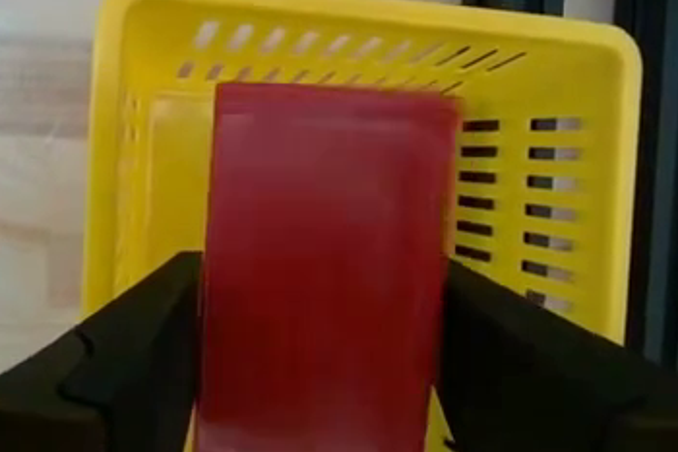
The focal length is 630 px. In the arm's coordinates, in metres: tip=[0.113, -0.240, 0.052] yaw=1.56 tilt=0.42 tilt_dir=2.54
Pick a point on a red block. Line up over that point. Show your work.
Red block: at (324, 262)
Going straight down, the gripper lands at: (316, 279)
Gap right in the picture ≈ -0.005 m
Gap up in the picture ≈ 0.006 m
Picture right, in the arm's axes = (cos(yaw), sin(yaw)) = (cos(1.56), sin(1.56)) = (0.011, 1.000)
Picture up, in the arm's axes = (-sin(yaw), cos(yaw)) = (-1.000, 0.011)
Move = gap right · picture right + gap up · picture up = -0.005 · (0.011, 1.000) + 0.006 · (-1.000, 0.011) = (-0.006, -0.005) m
Goal = tip + move = (0.113, -0.240) + (-0.006, -0.005) = (0.107, -0.245) m
Distance to move = √((-0.006)² + (-0.005)²) = 0.008 m
Lined up already (within 0.02 m)? 0.008 < 0.02, so yes
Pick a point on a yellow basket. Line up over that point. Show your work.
Yellow basket: at (539, 72)
Going straight down, the gripper lands at: (316, 279)
Gap right in the picture ≈ 0.064 m
Gap up in the picture ≈ 0.042 m
Picture right, in the arm's axes = (cos(yaw), sin(yaw)) = (cos(1.56), sin(1.56)) = (0.011, 1.000)
Picture up, in the arm's axes = (-sin(yaw), cos(yaw)) = (-1.000, 0.011)
Move = gap right · picture right + gap up · picture up = 0.064 · (0.011, 1.000) + 0.042 · (-1.000, 0.011) = (-0.041, 0.064) m
Goal = tip + move = (0.113, -0.240) + (-0.041, 0.064) = (0.072, -0.176) m
Distance to move = √((-0.041)² + 0.064²) = 0.076 m
Lined up already (within 0.02 m)? 0.076 ≥ 0.02, so no
